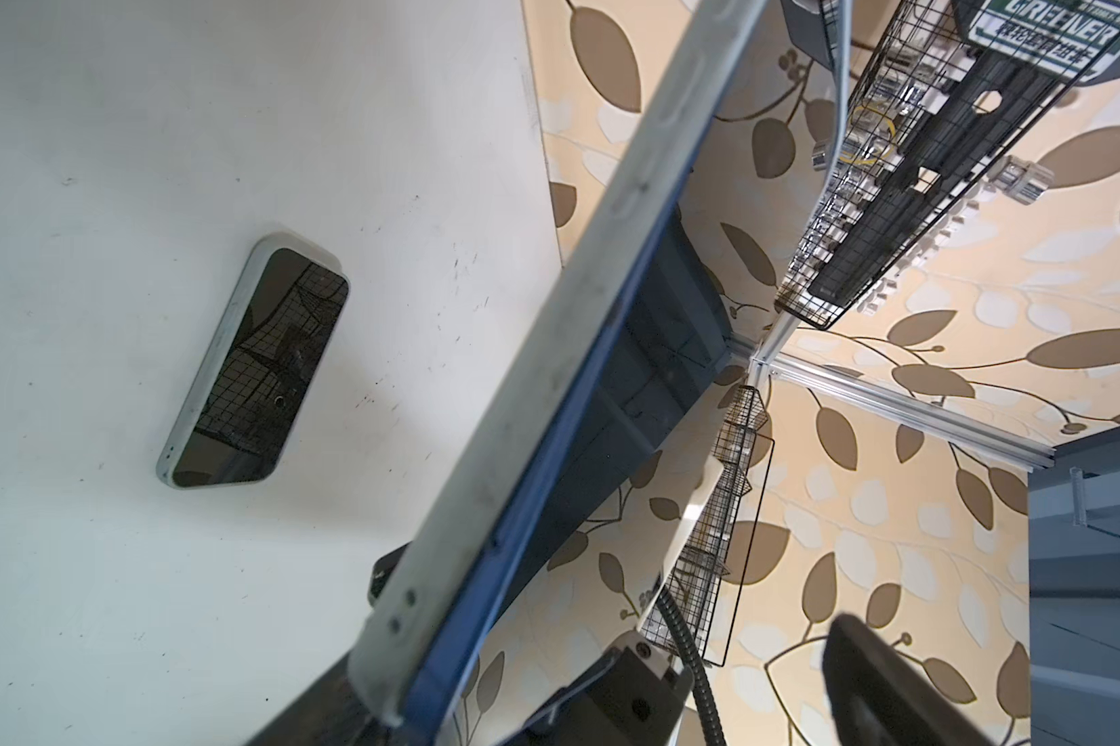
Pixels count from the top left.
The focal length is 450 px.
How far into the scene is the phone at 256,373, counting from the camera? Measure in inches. 11.3
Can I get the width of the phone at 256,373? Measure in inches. 2.6
